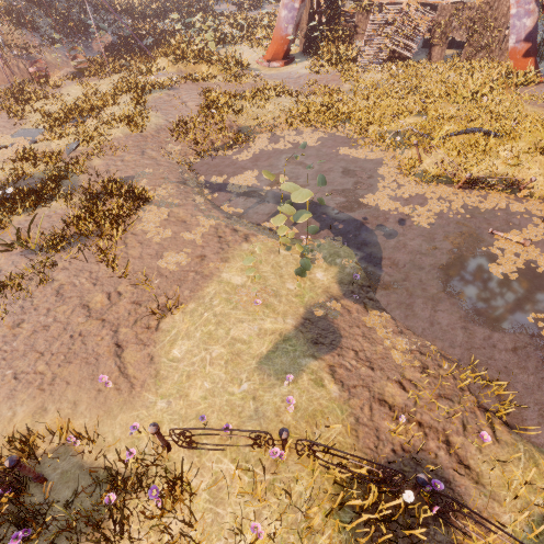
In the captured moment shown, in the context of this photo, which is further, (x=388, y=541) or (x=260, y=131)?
(x=260, y=131)

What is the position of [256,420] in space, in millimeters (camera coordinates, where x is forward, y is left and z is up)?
(6056, 269, -2610)

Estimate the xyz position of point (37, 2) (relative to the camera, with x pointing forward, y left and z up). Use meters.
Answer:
(31.87, 19.83, 22.82)

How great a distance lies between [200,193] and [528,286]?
1058 centimetres

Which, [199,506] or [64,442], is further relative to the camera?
[64,442]

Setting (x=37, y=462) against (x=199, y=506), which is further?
(x=37, y=462)

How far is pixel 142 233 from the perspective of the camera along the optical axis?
1071cm

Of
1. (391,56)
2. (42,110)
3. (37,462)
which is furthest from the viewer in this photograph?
(391,56)

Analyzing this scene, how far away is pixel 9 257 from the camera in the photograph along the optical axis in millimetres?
10214

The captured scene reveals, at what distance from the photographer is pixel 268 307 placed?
8.30m

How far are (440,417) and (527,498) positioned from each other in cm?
162

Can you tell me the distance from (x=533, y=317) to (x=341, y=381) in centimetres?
513

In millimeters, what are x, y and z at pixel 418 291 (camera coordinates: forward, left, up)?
(8944, -3822, -513)

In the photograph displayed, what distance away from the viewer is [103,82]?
23.6m

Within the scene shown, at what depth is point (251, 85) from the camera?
68.3 feet

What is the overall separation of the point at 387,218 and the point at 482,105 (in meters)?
9.30

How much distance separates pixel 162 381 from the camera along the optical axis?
22.8 feet

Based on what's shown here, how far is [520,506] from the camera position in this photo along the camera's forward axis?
16.3ft

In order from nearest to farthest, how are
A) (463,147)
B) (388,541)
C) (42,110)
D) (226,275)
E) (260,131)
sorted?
(388,541) → (226,275) → (463,147) → (260,131) → (42,110)

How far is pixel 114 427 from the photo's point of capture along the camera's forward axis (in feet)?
20.8

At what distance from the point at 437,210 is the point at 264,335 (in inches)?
304

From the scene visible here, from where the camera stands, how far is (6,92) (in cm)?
2195

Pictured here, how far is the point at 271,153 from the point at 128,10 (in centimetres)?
3289
